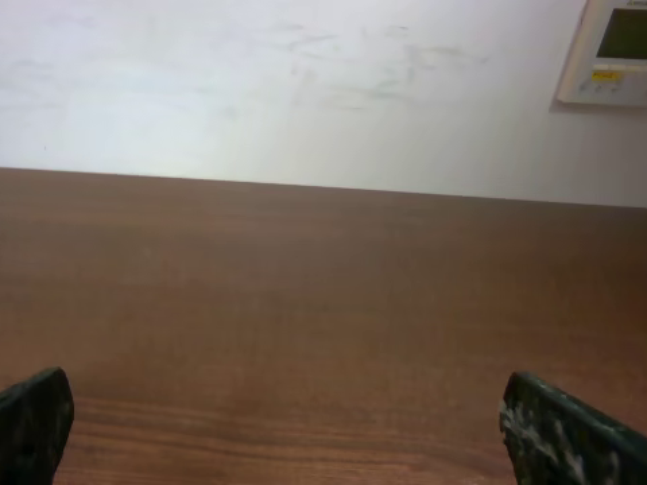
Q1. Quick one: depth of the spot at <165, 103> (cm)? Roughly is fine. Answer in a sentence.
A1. Seen from the camera, the spot at <165, 103> lies at a depth of 57 centimetres.

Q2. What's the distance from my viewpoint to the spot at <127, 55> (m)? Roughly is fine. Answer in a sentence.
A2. Looking through the camera, the spot at <127, 55> is about 0.54 metres away.

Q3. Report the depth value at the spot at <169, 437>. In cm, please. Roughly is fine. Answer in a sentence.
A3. From the lens, the spot at <169, 437> is about 27 centimetres away.

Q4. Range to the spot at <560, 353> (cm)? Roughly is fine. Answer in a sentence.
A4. From where the picture was taken, the spot at <560, 353> is about 38 centimetres away.

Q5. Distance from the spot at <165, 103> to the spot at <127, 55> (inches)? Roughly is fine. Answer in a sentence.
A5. The segment joining the spot at <127, 55> and the spot at <165, 103> has a length of 3 inches.

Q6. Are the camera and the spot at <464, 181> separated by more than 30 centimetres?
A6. yes

